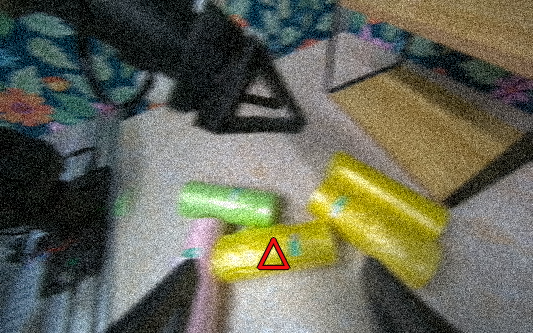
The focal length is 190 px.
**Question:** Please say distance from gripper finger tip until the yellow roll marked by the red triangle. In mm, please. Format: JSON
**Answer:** {"result_mm": 115}

